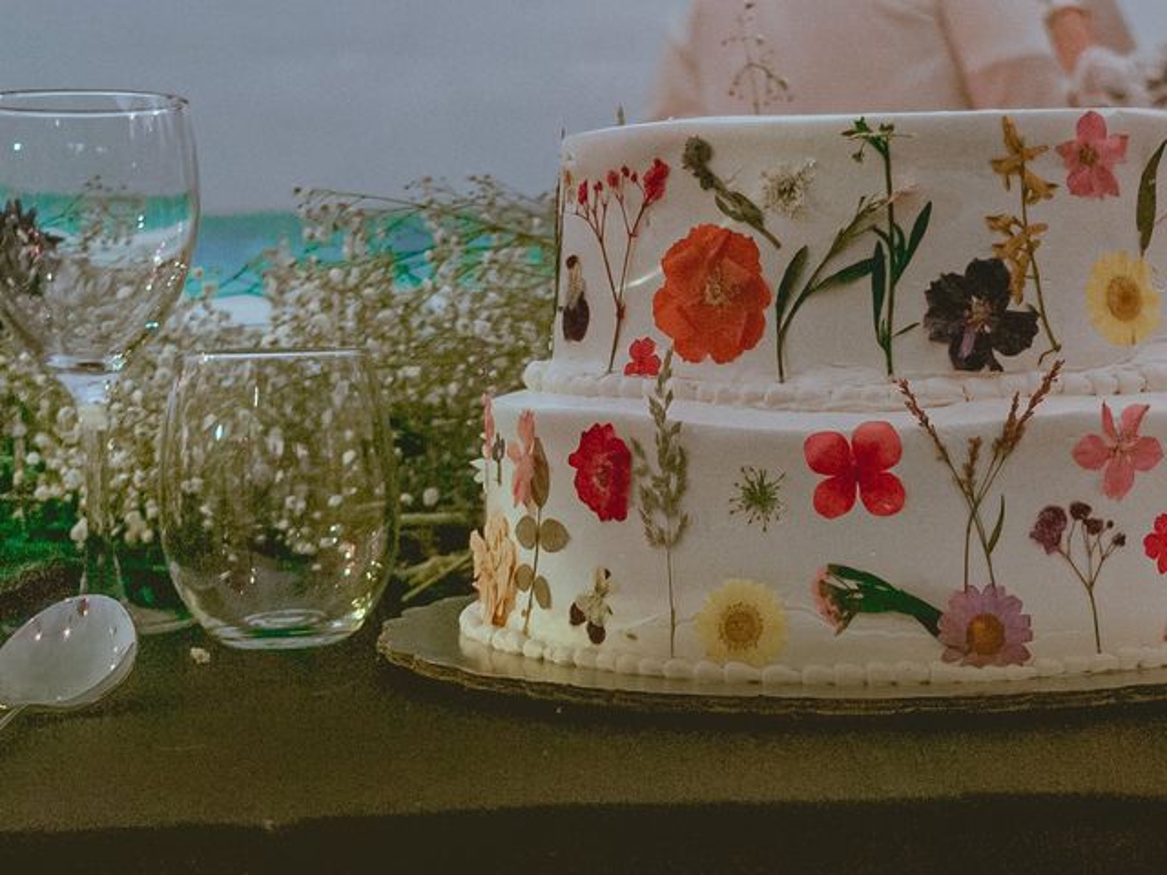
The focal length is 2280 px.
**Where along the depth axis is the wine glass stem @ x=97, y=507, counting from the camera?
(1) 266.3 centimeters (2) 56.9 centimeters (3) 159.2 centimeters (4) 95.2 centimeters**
(4)

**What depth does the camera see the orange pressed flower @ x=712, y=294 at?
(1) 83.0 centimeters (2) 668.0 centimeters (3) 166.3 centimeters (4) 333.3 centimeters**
(1)

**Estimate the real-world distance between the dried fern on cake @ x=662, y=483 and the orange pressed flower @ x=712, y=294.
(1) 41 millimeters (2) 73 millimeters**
(2)

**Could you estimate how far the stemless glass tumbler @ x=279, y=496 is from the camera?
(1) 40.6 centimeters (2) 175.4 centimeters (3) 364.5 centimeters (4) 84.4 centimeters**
(4)

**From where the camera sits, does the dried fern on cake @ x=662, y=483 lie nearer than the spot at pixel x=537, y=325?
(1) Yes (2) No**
(1)

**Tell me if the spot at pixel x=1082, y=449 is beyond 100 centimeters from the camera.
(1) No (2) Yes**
(1)

